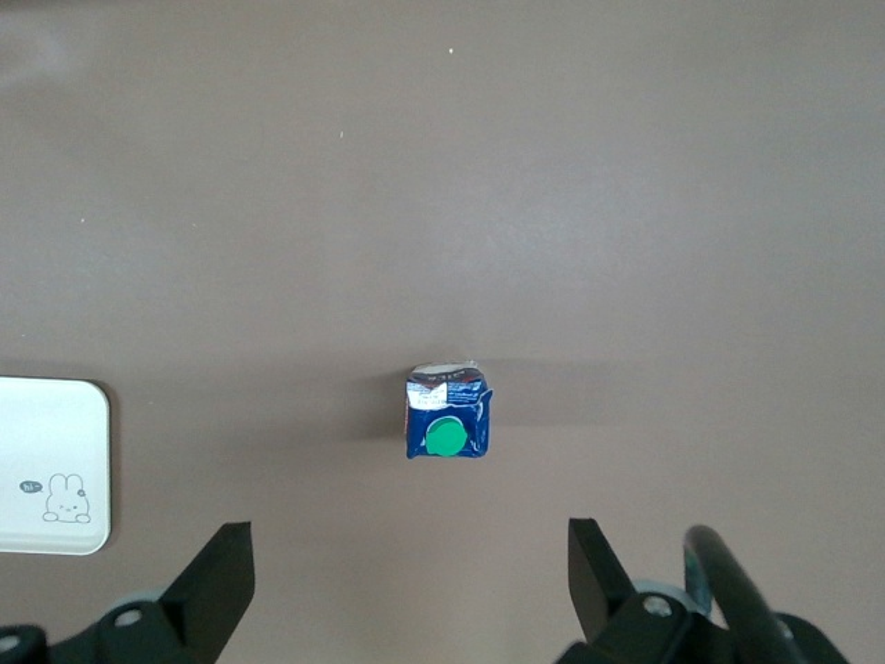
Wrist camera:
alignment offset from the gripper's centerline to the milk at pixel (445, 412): 1 centimetre to the right, 4 centimetres down
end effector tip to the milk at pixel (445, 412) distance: 28 centimetres
